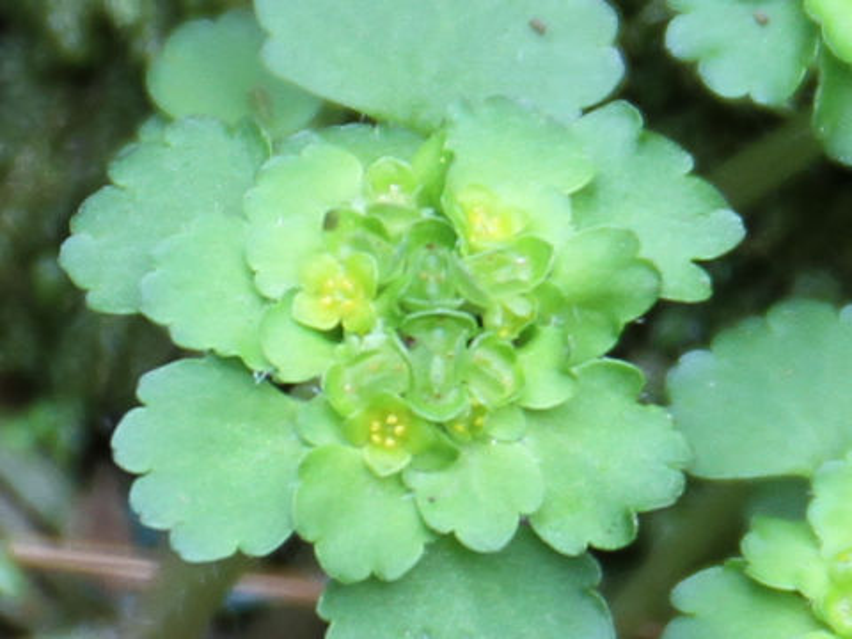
The distance from the camera to the green leaf at pixel (157,205) is 12 centimetres.
In camera coordinates, the leaf rosette at pixel (400,329) has a depth of 12 centimetres.
Seen from the camera, the stem at pixel (146,570) lies at a depth of 15 centimetres.
Relative to the camera, pixel (730,20) sits at a depth of 13 centimetres.
Pixel (373,544) lies at roughly 12 centimetres from the camera.
The range from the camera to pixel (306,362) is 12 centimetres.
The depth of pixel (556,160) is 12 centimetres.
